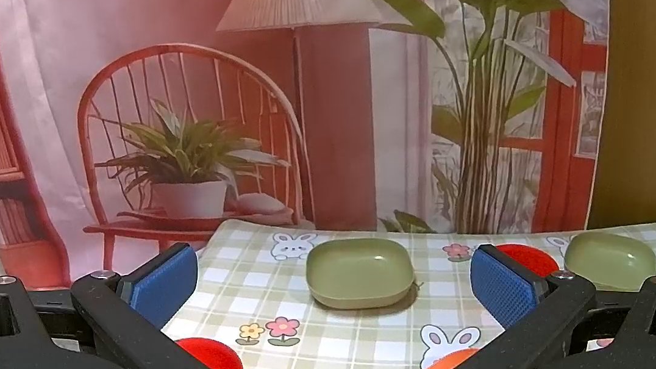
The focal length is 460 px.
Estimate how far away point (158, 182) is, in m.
0.779
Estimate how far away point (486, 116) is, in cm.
69.2
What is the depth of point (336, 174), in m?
0.766
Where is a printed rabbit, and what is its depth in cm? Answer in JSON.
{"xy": [436, 341], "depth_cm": 50.1}
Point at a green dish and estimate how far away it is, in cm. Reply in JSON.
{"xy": [348, 272], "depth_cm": 64.1}
